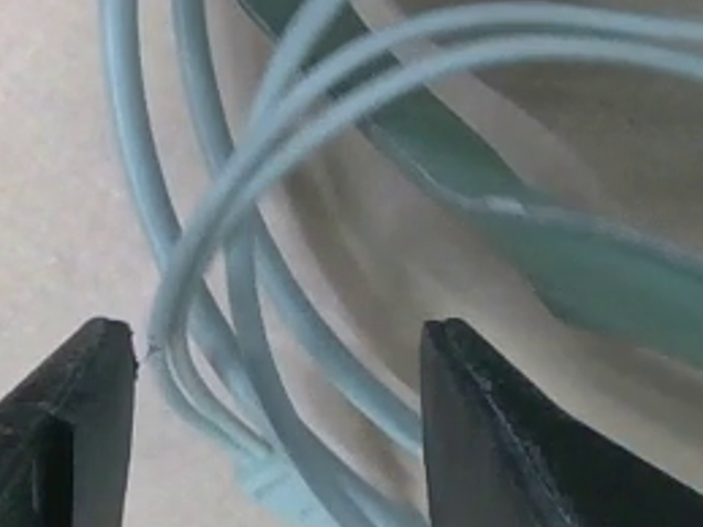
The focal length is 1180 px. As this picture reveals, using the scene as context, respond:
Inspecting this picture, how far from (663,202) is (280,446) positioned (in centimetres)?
7.8

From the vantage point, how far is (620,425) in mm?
208

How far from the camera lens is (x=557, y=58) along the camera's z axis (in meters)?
0.201

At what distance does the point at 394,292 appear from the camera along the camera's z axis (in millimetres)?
216

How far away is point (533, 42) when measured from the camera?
0.651 feet

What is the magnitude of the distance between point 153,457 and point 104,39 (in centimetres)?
8.3

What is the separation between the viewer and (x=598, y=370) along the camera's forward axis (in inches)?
8.16

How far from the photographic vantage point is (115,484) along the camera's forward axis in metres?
0.132

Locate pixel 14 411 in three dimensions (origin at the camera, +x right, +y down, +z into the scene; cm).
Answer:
(-3.2, 1.4, 11.0)

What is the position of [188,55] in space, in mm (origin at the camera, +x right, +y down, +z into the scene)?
(-31, -39, 221)

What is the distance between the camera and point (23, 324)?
0.240 m

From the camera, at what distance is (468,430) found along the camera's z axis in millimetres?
111

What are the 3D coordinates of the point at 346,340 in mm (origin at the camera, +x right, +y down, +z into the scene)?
(-1, 14, 220)

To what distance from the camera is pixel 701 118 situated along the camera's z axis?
19.7 centimetres
